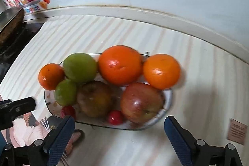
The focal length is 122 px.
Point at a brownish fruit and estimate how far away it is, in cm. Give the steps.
Pixel: (94, 99)
Edge pixels: (94, 80), (95, 117)
Size in the image = √((95 − 94)² + (117 − 80)²) = 37 px
Real size ≈ 6.2 cm
Distance = focal length × real size / size in the image = 122 × 6.2 / 37 = 20.4 cm
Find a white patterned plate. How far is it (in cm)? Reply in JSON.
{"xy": [167, 103], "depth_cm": 20.0}
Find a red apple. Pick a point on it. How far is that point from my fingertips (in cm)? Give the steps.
Where the fingertips would meet: at (120, 117), depth ≈ 12.9 cm
Red apple: at (141, 102), depth ≈ 16.9 cm
Forward = object depth − fingertip depth = 16.9 − 12.9 = 4.0 cm
Right of the fingertips ≈ 3.1 cm
Down from the fingertips ≈ -1.0 cm
Distance = √(forward² + right² + down²) = √(4.0² + 3.1² + (-1.0)²) = 5.2 cm
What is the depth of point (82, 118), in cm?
21.6
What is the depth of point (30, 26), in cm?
53.4
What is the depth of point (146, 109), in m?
0.170
